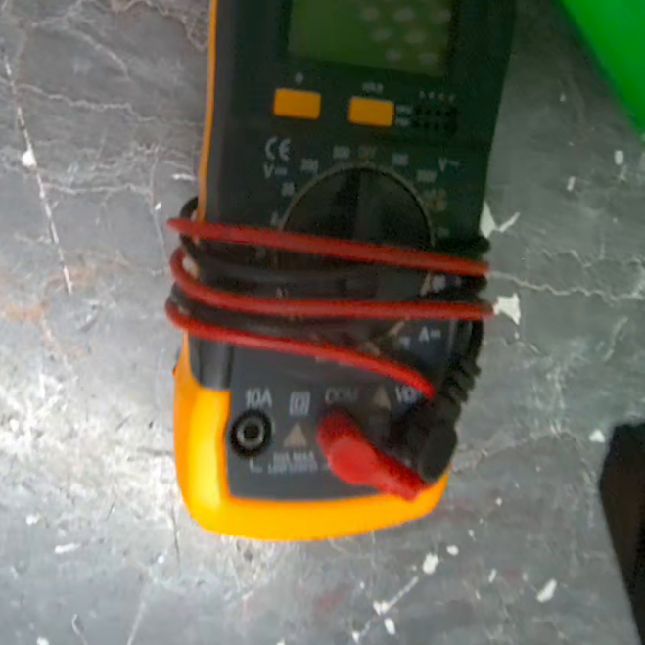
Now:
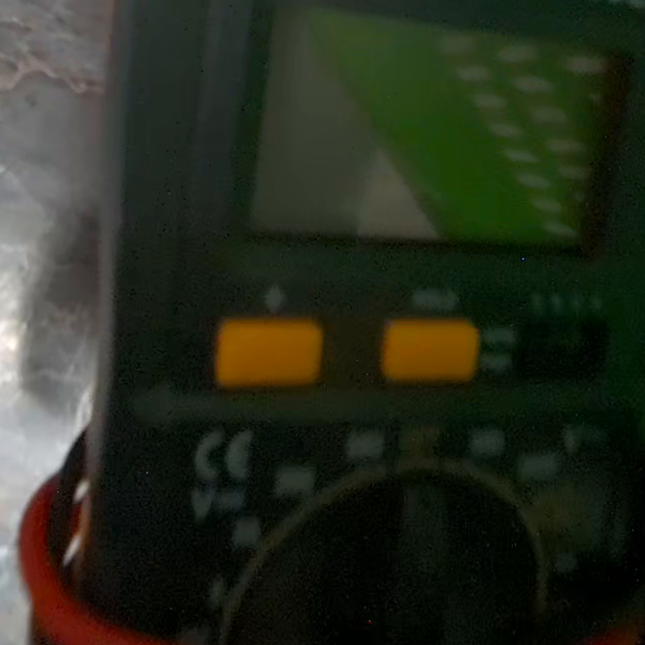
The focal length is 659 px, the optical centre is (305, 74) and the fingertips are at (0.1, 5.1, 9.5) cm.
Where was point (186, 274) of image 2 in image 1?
[260, 64]
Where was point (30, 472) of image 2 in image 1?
[111, 251]
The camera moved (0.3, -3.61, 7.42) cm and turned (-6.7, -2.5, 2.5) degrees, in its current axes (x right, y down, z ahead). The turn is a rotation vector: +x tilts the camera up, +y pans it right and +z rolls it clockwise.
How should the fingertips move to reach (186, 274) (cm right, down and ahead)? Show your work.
Match in image 1: (260, 64)
Lens distortion: small
Without the rotation = (260, 64) rotated by (6.7, 2.5, -2.5) degrees = (286, -12)
Disparity in y = -12 - 274 = -286 px
Pixels from centre = -12 - 74 = -86 px
Depth = (focal length * move down - pixels from centre * move ahead) / disparity = (659 * (-3.61) - (-86) * 7.42) / (-286) = (-2378.99 - (-638.12)) / (-286) = -1740.87 / (-286) = 6.1 cm
Right of the camera = (x - centre x) * depth / focal length = (186 - 305) * 6.1 / 659 = -1.1 cm
Down from the camera = (y - centre y) * depth / focal length = (274 - 74) * 6.1 / 659 = 1.9 cm
From the fingertips = (right, down, depth) - fingertips = (-1.1, 1.9, 6.1) - (0.1, 5.1, 9.5) = (-1.2, -3.2, -3.4) cm
Would closing now pinch that exact spot? no
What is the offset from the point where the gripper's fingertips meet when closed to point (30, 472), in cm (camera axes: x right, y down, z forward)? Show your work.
Match in image 1: (111, 251)
Lens distortion: small
Without the rotation = (111, 251) rotated by (6.7, 2.5, -2.5) degrees = (152, 176)
Disparity in y = 176 - 472 = -296 px
Pixels from centre = 176 - 74 = 102 px
Depth = (focal length * move down - pixels from centre * move ahead) / disparity = (659 * (-3.61) - 102 * 7.42) / (-296) = (-2378.99 - 756.84) / (-296) = -3135.83 / (-296) = 10.6 cm
Right of the camera: about -4.4 cm
Down from the camera: about 6.0 cm
From the fingertips = (right, down, depth) - fingertips = (-4.4, 6.0, 10.6) - (0.1, 5.1, 9.5) = (-4.5, 0.9, 1.1) cm
Would closing now pinch that exact spot? maybe
